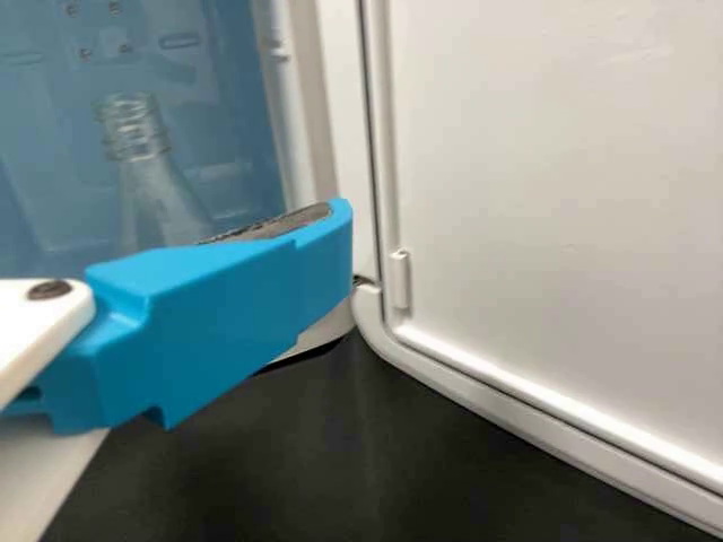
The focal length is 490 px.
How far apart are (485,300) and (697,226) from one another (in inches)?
3.72

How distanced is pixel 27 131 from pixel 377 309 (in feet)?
1.077

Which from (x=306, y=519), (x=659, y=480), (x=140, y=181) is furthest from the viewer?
(x=140, y=181)

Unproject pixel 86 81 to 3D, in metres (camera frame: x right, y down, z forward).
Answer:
(-0.217, -0.153, 0.399)

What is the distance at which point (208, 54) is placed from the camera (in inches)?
16.30

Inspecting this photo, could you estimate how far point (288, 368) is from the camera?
1.056 feet

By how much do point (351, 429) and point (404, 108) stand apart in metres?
0.170

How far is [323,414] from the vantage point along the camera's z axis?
0.284m

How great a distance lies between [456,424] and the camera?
26.8cm

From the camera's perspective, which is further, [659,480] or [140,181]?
[140,181]

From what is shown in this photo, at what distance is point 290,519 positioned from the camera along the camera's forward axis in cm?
23.1

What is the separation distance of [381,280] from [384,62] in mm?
116

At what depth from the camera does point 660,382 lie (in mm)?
192

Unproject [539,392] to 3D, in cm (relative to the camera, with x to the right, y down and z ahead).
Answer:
(8.6, 5.7, 23.3)

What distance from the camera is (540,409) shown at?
23.5 centimetres

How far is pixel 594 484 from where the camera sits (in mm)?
229

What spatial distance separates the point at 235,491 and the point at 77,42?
0.355m

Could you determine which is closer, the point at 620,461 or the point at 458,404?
the point at 620,461

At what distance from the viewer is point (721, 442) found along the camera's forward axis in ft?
0.602

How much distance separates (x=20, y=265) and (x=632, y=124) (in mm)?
452

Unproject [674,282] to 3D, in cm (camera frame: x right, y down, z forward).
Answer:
(11.1, 0.4, 17.4)

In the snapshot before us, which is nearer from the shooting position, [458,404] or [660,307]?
[660,307]

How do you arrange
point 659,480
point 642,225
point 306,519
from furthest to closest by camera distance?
point 306,519
point 659,480
point 642,225
